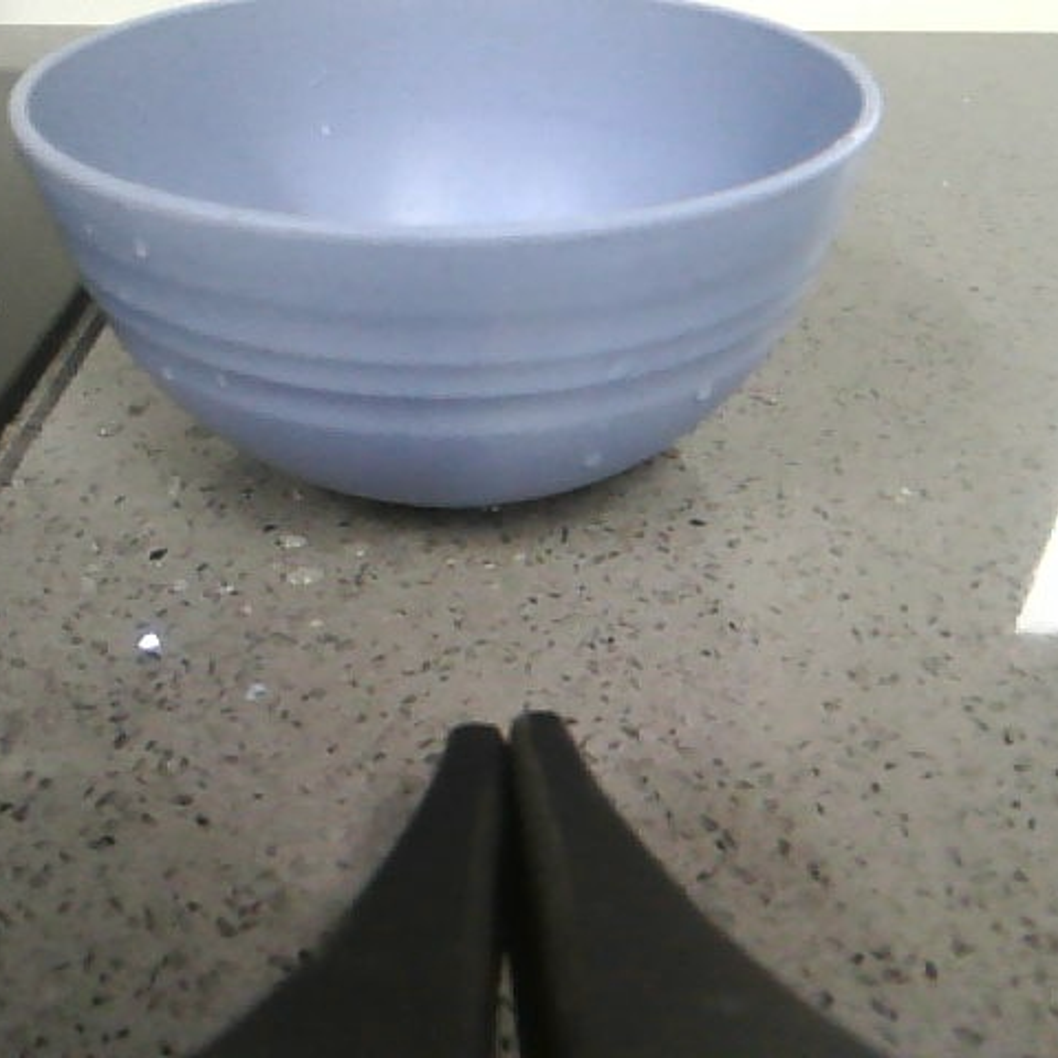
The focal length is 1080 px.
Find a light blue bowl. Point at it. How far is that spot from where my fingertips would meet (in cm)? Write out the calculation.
Where the fingertips would meet: at (517, 798), depth ~ 11.7 cm
Light blue bowl: at (448, 265), depth ~ 13.9 cm
Forward = object depth - fingertip depth = 13.9 - 11.7 = 2.2 cm
Right of the fingertips ~ -0.9 cm
Down from the fingertips ~ -6.3 cm
Straight-line distance = sqrt(forward**2 + right**2 + down**2) = sqrt(2.2**2 + (-0.9)**2 + (-6.3)**2) = 6.7 cm
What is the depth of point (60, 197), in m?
0.160
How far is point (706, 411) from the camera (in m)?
0.185
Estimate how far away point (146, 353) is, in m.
0.178
